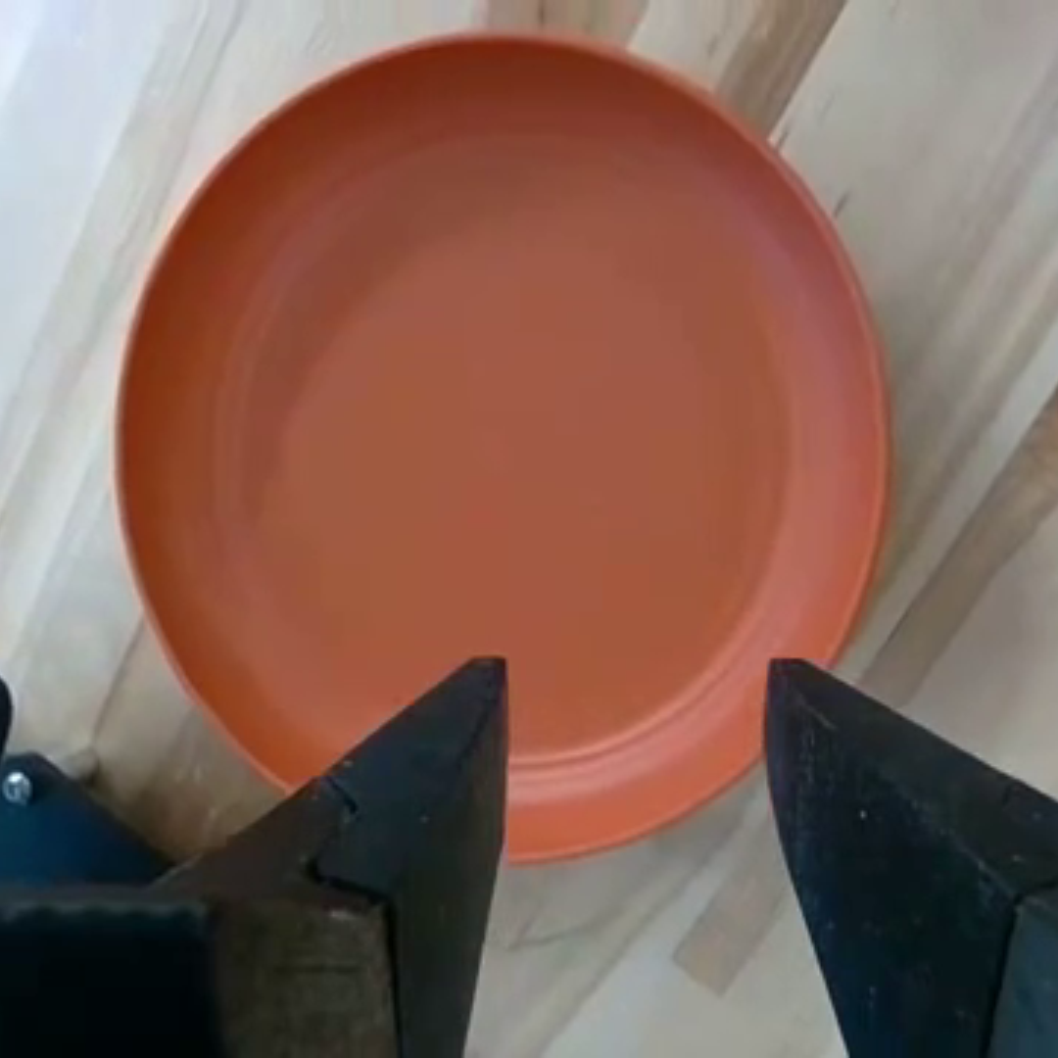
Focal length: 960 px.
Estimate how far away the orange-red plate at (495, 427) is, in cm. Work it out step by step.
Real size ~ 19.7 cm
Edges: (139, 314), (875, 560)
Size in the image = sqrt((875 - 139)**2 + (560 - 314)**2) = 776 px
Depth = focal length * real size / size in the image = 960 * 19.7 / 776 = 24.4 cm
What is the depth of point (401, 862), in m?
0.062
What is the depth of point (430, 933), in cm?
6.7
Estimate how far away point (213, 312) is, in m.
0.259
